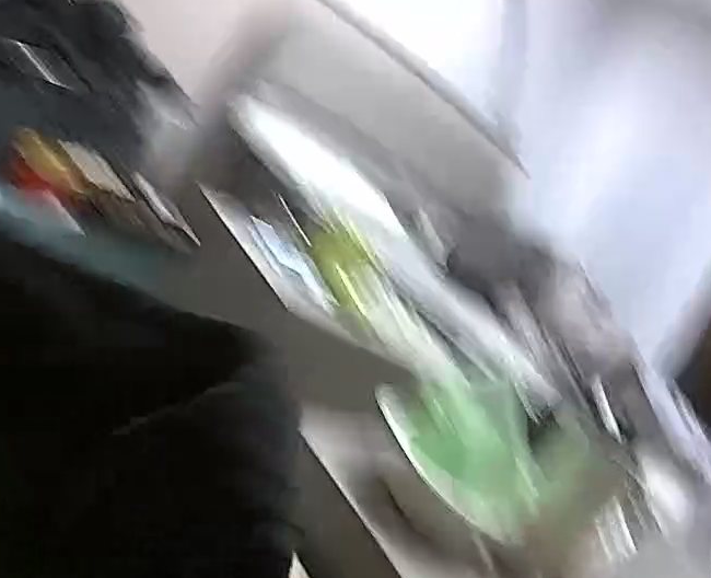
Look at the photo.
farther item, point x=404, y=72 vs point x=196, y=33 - Point x=404, y=72
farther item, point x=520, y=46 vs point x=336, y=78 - Point x=520, y=46
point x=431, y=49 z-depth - 357 centimetres
